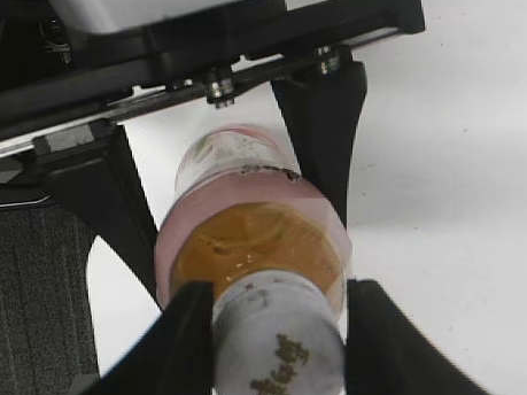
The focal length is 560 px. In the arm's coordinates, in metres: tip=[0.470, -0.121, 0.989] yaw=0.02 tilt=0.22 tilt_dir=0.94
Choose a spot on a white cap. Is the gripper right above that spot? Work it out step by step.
White cap: pixel (277, 365)
Spot straight below the gripper: (282, 323)
Error right in the image ≈ -0.002 m
Error up in the image ≈ -0.006 m
Image right, in the arm's axes = (cos(yaw), sin(yaw)) = (cos(0.02), sin(0.02)) = (1.000, 0.020)
Image up, in the arm's axes = (-sin(yaw), cos(yaw)) = (-0.020, 1.000)
Move = error right * image right + error up * image up = -0.002 * (1.000, 0.020) + (-0.006) * (-0.020, 1.000) = (-0.002, -0.006) m
Target = tip + move = (0.470, -0.121) + (-0.002, -0.006) = (0.468, -0.127) m
Distance to move = sqrt((-0.002)^2 + (-0.006)^2) = 0.006 m
Lined up (within 0.02 m)? 0.006 < 0.02, so yes
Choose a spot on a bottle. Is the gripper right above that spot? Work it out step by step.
Bottle: pixel (250, 227)
Spot straight below the gripper: (282, 323)
Error right in the image ≈ -0.003 m
Error up in the image ≈ 0.011 m
Image right, in the arm's axes = (cos(yaw), sin(yaw)) = (cos(0.02), sin(0.02)) = (1.000, 0.020)
Image up, in the arm's axes = (-sin(yaw), cos(yaw)) = (-0.020, 1.000)
Move = error right * image right + error up * image up = -0.003 * (1.000, 0.020) + 0.011 * (-0.020, 1.000) = (-0.003, 0.011) m
Target = tip + move = (0.470, -0.121) + (-0.003, 0.011) = (0.467, -0.110) m
Distance to move = sqrt((-0.003)^2 + 0.011^2) = 0.011 m
Lined up (within 0.02 m)? 0.011 < 0.02, so yes
